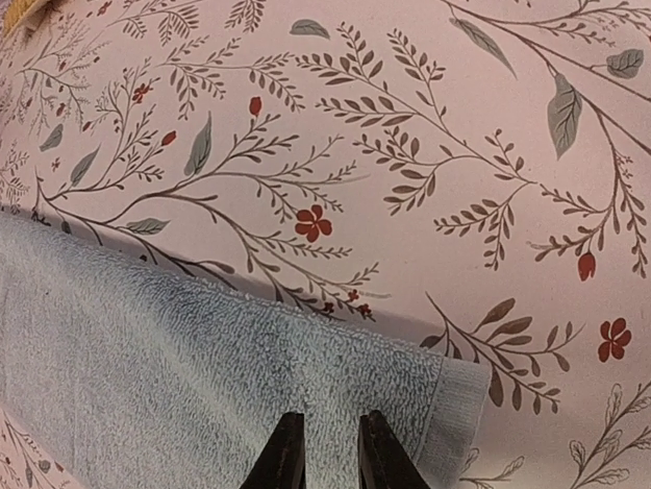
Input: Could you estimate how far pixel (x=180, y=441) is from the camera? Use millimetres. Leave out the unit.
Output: 133
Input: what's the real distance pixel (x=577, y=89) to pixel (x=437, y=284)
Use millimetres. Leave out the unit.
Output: 105
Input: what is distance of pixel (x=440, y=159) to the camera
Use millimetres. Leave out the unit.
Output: 127
